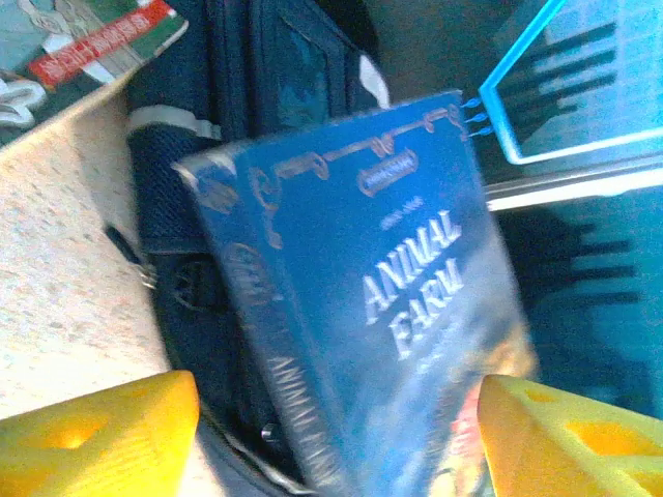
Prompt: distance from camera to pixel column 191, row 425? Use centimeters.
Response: Approx. 9.3 cm.

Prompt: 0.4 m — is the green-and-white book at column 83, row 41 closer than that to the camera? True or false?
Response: True.

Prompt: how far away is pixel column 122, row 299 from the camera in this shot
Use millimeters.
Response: Approx. 243 mm.

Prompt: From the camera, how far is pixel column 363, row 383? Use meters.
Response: Approx. 0.112 m.

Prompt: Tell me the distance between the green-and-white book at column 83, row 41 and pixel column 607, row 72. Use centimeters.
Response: Approx. 58.4 cm.

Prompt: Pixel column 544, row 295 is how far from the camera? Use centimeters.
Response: Approx. 70.9 cm.

